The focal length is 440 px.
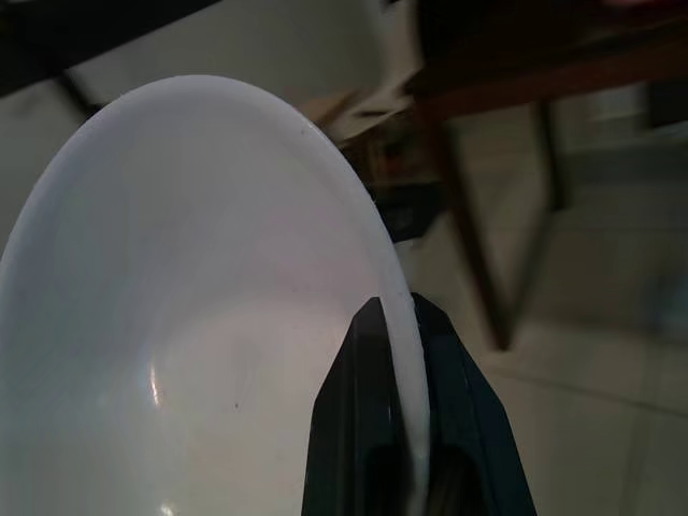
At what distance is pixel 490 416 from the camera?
68 mm

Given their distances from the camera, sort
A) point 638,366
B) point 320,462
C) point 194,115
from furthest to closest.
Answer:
point 638,366
point 194,115
point 320,462

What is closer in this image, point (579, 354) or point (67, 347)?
point (67, 347)

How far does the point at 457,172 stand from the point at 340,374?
747 mm

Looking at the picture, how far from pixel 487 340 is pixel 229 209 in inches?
39.47

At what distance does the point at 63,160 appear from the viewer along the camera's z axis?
0.380 ft

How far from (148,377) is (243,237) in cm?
5.8

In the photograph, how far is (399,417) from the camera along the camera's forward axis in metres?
0.07

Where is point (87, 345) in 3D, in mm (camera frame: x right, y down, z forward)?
(-80, 29, 137)

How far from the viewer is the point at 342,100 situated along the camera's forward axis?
804 millimetres

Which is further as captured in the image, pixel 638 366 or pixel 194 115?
pixel 638 366

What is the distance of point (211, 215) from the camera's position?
0.419ft

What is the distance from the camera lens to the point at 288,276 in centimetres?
12.3

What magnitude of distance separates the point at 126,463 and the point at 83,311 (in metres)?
0.05

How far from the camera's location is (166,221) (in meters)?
0.13

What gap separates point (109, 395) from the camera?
138mm

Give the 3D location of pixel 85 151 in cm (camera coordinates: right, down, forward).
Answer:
(-6.7, -2.6, 11.4)

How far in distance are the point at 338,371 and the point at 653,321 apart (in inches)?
40.21

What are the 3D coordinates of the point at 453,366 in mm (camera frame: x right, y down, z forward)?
(18, 19, 74)

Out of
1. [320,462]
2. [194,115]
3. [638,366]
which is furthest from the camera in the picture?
[638,366]

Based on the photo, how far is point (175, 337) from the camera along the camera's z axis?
141 millimetres

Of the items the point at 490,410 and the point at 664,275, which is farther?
the point at 664,275

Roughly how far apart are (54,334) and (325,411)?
106 millimetres
